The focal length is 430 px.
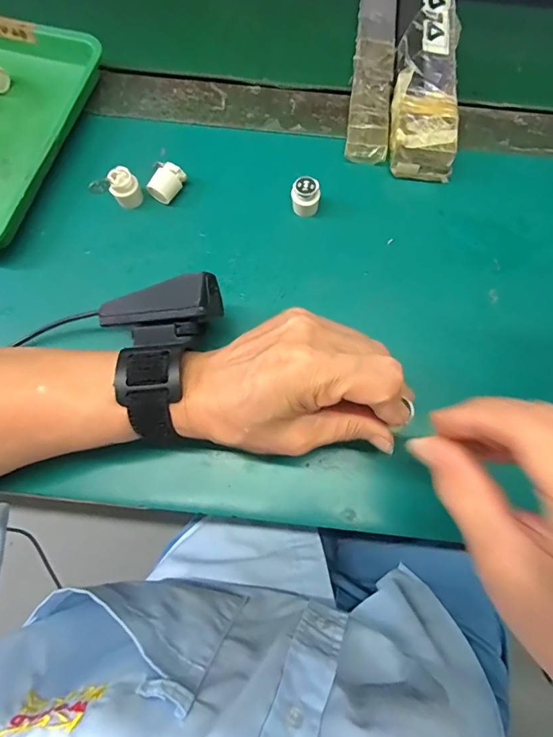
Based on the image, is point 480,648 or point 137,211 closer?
point 137,211

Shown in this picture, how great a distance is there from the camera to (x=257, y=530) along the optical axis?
462 millimetres

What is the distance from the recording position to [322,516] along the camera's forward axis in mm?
276

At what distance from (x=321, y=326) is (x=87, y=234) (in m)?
0.218

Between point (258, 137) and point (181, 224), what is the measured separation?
10.5 centimetres

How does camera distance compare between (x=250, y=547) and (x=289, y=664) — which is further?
(x=250, y=547)

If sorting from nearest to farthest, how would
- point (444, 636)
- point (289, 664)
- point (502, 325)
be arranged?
point (289, 664)
point (502, 325)
point (444, 636)

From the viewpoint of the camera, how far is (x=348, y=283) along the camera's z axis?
31.6 centimetres

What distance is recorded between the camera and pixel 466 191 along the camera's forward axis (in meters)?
0.328

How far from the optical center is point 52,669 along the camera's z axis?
0.237 metres

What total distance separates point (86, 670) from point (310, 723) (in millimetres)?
120

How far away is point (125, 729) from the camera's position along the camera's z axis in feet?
0.656

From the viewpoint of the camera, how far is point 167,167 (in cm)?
32.9

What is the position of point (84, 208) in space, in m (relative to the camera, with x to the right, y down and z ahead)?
(-0.148, -0.127, 0.337)

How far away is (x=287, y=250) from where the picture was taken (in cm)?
32.7

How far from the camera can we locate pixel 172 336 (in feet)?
0.834

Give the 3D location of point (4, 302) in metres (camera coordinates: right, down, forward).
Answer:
(-0.199, -0.051, 0.329)

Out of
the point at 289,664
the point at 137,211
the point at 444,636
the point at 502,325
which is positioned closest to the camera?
the point at 289,664

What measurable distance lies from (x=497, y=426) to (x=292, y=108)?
328 millimetres

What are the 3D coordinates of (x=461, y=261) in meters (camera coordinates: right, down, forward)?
(0.145, -0.084, 0.318)

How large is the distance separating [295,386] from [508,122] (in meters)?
0.331

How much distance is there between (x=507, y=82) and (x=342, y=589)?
50.2 cm
